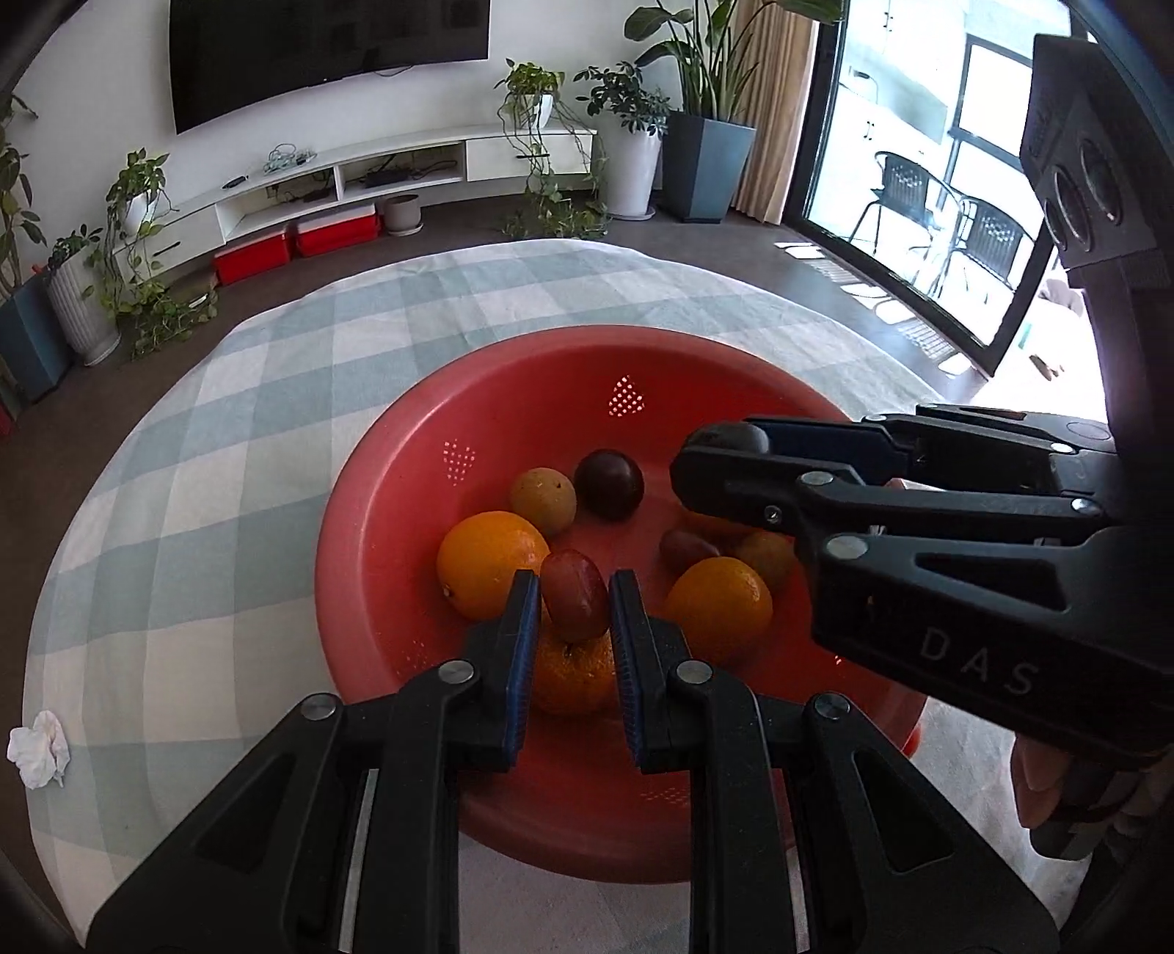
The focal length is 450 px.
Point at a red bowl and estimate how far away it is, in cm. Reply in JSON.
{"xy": [734, 382], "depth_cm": 19.3}
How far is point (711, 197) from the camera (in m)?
1.91
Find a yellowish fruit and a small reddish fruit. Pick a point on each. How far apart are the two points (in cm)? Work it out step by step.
Yellowish fruit: pixel (544, 501), depth ~ 17.7 cm
Small reddish fruit: pixel (574, 595), depth ~ 11.6 cm
Gap across the image ~ 2.4 cm
Depth gap = 17.7 - 11.6 = 6.1 cm
Distance = sqrt(gap across the image**2 + depth gap**2) = sqrt(2.4**2 + 6.1**2) = 6.6 cm
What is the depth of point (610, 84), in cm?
142.8
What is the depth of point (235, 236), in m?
1.21
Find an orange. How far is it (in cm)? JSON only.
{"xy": [573, 672], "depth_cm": 12.5}
